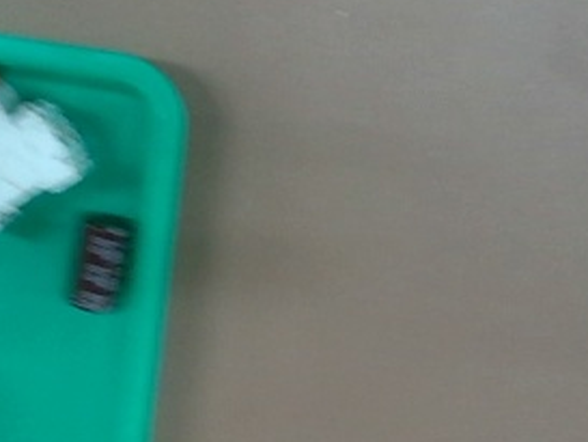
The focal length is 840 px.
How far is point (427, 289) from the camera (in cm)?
49.3
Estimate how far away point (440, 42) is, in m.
0.456
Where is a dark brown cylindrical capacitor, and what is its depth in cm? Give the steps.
Pixel: (106, 242)
Edges: (96, 310), (111, 216)
Size in the image = sqrt((111 - 96)**2 + (310 - 216)**2) = 95 px
Physical size ~ 5.3 cm
Depth = focal length * physical size / size in the image = 840 * 5.3 / 95 = 46.9 cm
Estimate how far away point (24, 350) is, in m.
0.502
